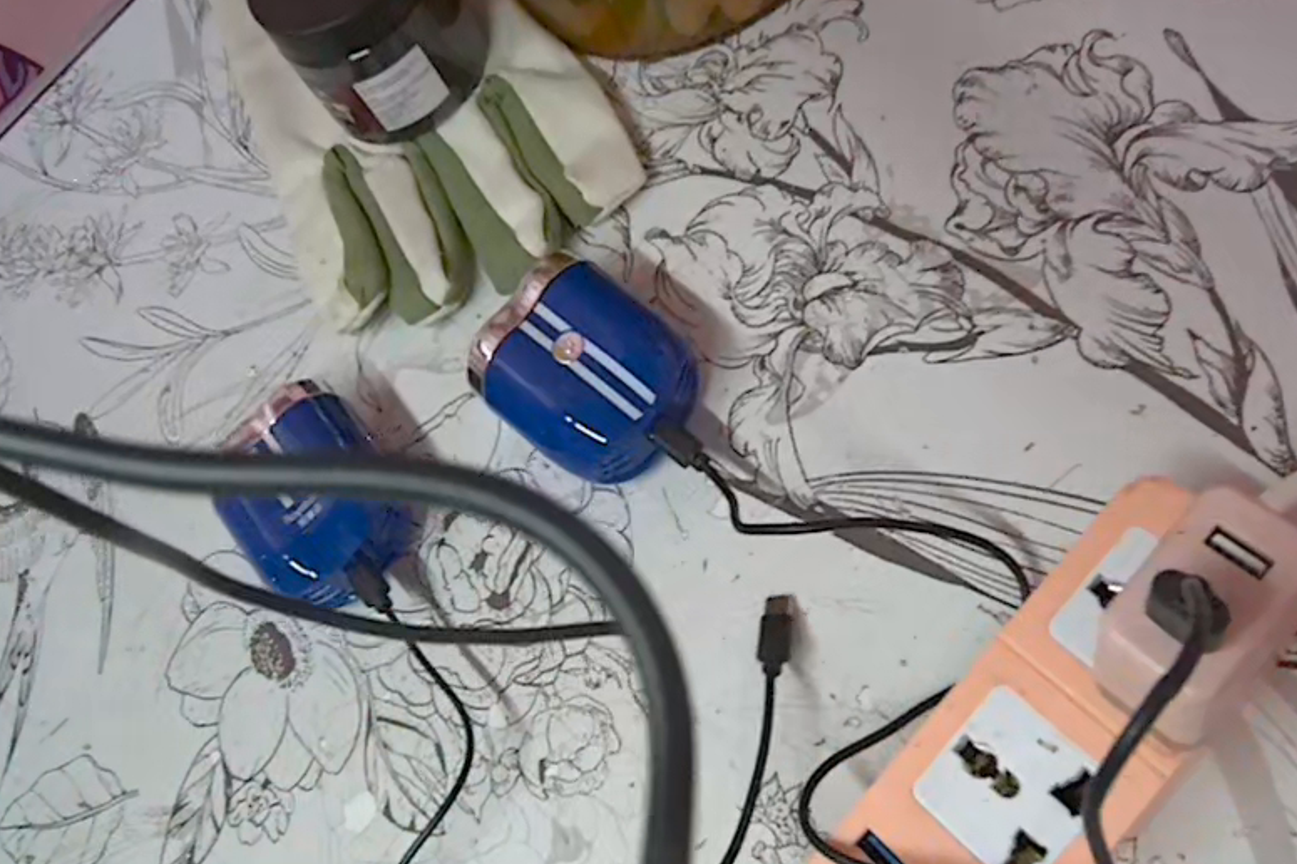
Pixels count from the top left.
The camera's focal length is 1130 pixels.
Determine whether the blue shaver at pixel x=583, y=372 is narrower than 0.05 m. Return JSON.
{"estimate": false}
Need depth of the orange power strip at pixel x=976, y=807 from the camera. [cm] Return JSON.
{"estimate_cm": 26.6}
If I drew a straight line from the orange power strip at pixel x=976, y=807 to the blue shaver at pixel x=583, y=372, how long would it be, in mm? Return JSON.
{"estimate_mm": 165}
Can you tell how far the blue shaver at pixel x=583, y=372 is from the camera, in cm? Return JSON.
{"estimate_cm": 34.7}
